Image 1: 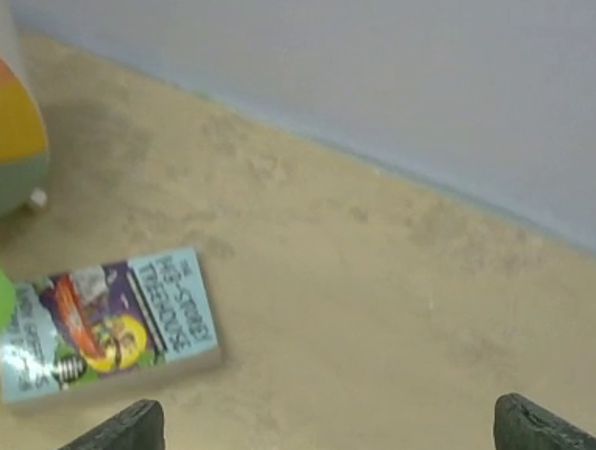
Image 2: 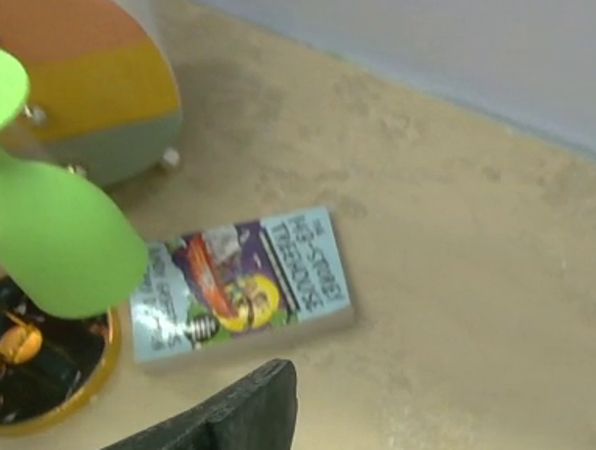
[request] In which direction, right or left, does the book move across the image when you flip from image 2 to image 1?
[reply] left
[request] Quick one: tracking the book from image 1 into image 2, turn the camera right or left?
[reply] right
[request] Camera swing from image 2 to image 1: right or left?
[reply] right
